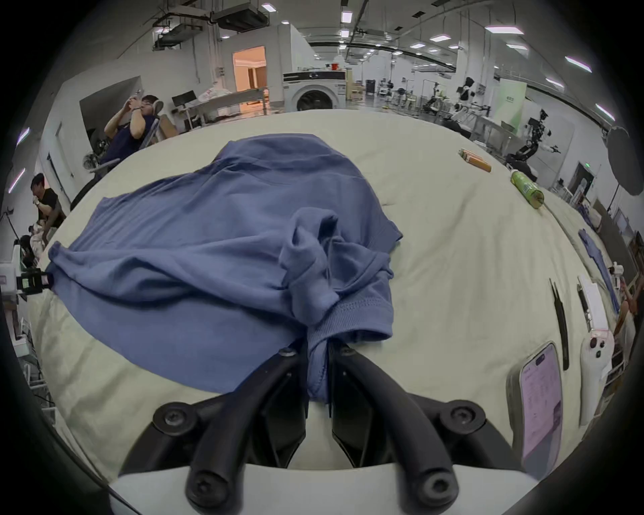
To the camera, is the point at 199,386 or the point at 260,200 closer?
the point at 199,386

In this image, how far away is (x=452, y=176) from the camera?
271 millimetres

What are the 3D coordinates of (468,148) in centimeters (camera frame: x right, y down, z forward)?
(50.3, -37.5, 45.4)

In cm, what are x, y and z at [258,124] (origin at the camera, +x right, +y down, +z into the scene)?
(-22.4, -47.0, 54.0)

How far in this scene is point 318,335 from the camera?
86 mm

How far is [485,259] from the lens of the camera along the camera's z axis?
0.502ft

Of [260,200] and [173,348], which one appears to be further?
[260,200]

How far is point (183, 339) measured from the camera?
0.301ft

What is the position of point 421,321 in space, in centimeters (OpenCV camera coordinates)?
(7.1, 4.5, 12.0)

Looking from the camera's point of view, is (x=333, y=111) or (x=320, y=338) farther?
(x=333, y=111)

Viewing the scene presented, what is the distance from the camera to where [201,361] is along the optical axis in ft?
0.284

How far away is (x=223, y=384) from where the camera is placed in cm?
8.3

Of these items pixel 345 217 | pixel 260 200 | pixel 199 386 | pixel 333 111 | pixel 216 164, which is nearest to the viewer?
pixel 199 386

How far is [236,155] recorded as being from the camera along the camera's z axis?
0.221 metres

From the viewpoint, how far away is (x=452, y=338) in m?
0.108

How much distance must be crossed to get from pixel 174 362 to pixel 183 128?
6.691 meters

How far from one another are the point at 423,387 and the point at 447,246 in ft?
0.434

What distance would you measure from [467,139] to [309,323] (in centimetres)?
96.9

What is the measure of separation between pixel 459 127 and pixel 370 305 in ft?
16.101

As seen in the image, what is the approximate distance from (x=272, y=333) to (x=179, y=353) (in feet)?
0.210

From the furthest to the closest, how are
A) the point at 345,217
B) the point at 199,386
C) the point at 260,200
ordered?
the point at 260,200, the point at 345,217, the point at 199,386

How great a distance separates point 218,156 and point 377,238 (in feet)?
0.843

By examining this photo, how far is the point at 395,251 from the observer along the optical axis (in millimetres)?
160
